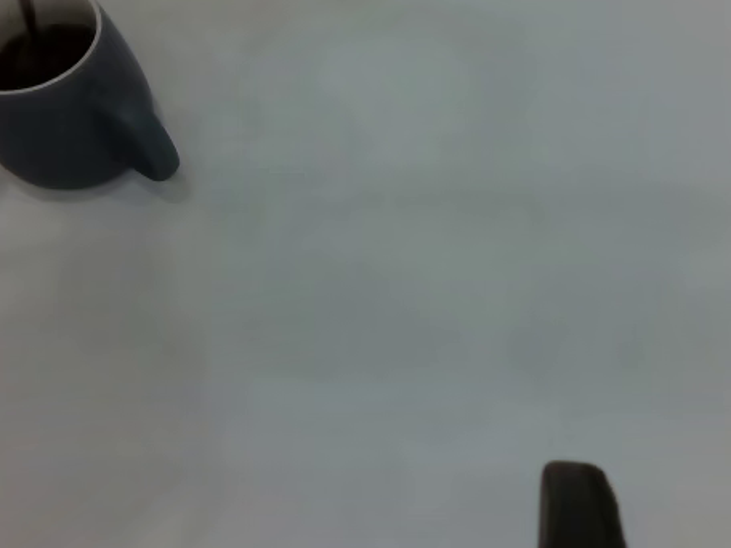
Operator: What's the camera depth reading for the grey cup? Roughly is fine. Say it as you would aloud.
Robot: five hundred millimetres
Operator: How far is the surface at [637, 111] from me, looking through this camera? Roughly is fine. Say it as you would aloud.
Robot: five hundred seventy millimetres
Operator: The surface at [271, 90] or the surface at [401, 436]: which one is nearer the camera?
Robot: the surface at [401, 436]
